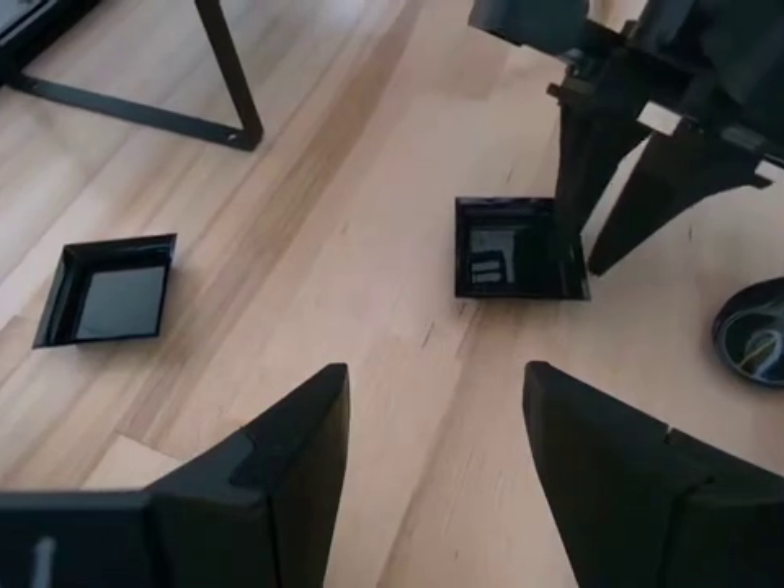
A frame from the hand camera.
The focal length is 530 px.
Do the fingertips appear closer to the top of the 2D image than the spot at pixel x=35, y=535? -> Yes.
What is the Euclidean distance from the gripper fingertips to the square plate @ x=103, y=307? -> ~23.0 centimeters.
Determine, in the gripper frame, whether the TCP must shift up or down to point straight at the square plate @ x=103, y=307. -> Down.
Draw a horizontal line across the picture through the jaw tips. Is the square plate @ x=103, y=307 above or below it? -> Above.
